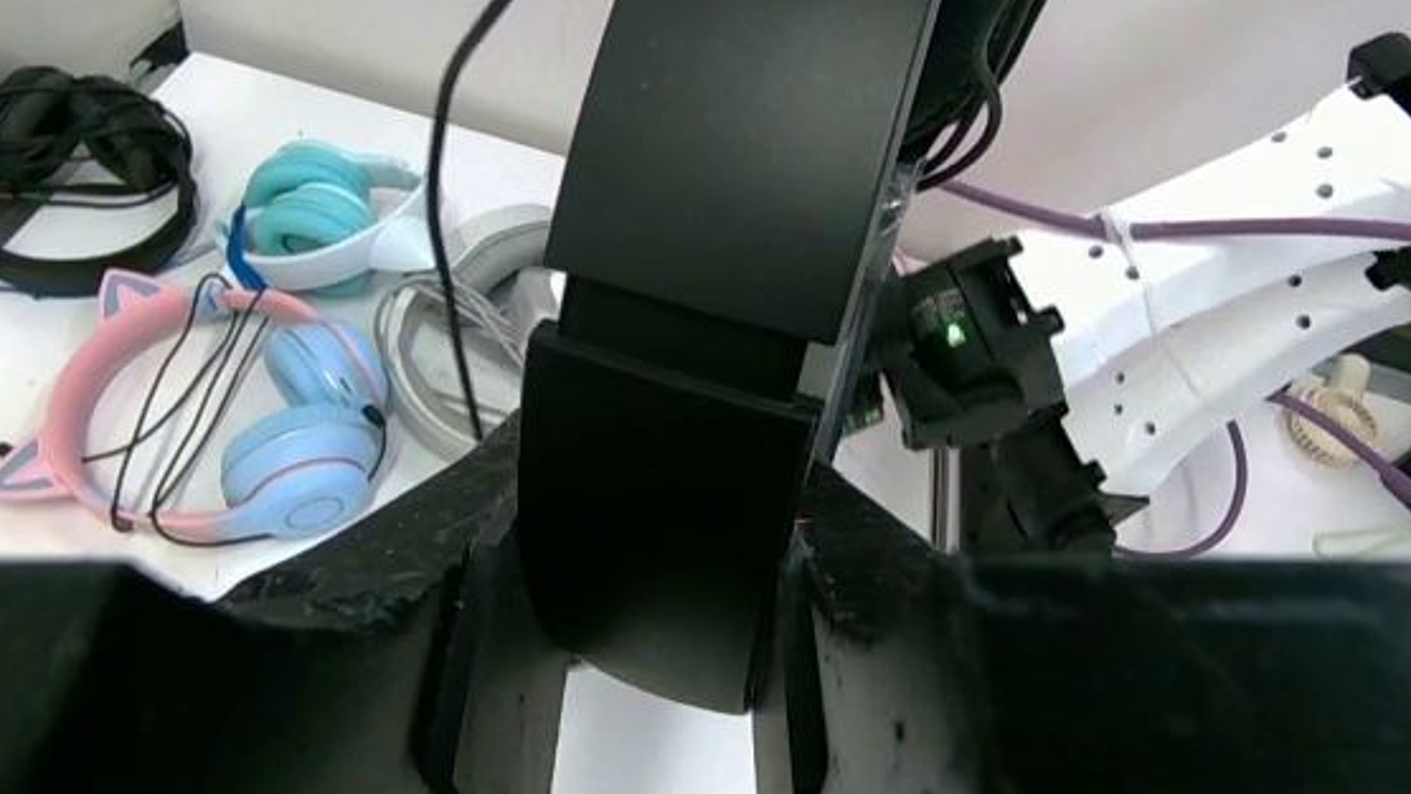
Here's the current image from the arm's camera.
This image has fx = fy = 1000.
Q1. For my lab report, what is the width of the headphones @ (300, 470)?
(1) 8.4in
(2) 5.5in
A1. 1

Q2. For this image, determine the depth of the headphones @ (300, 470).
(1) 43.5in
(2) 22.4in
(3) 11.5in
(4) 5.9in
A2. 2

